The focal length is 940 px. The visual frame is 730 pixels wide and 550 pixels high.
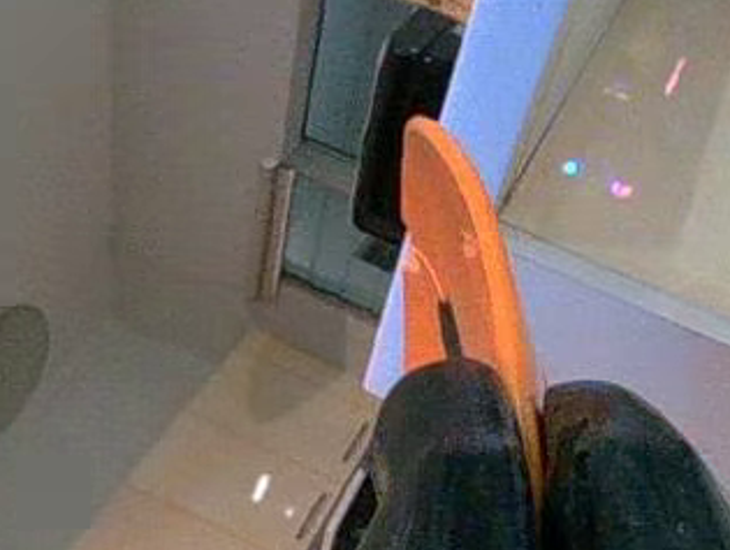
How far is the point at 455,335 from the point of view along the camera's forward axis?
13.9 centimetres

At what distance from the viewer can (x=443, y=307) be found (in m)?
0.147

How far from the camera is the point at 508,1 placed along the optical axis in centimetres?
37.3

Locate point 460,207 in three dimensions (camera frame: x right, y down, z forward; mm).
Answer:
(13, -9, 128)

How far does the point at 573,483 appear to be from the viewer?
0.072 m

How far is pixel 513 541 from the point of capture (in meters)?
0.065

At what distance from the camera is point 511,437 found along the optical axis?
76mm

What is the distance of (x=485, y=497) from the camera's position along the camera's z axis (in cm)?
6.8

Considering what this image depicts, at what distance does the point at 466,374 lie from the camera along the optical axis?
0.087m

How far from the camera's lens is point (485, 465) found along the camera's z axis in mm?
72
